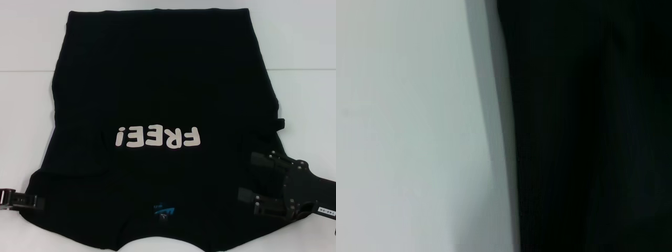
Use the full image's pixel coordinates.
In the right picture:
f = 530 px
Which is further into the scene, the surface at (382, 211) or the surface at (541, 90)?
the surface at (541, 90)
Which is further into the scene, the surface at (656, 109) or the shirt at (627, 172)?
the surface at (656, 109)
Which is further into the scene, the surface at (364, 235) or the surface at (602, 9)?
the surface at (602, 9)
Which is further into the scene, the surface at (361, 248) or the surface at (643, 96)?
the surface at (643, 96)
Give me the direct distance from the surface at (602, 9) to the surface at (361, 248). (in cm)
17.0 centimeters
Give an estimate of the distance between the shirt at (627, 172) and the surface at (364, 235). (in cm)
11.5 centimeters
